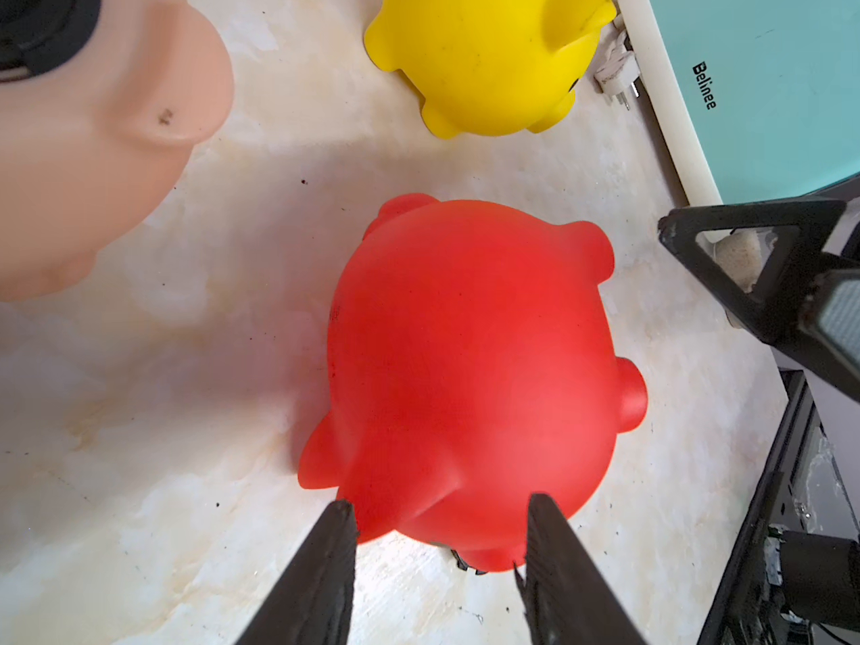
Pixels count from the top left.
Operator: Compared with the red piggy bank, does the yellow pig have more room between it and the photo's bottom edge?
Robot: Yes
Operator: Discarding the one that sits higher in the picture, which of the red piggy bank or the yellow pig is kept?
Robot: The red piggy bank
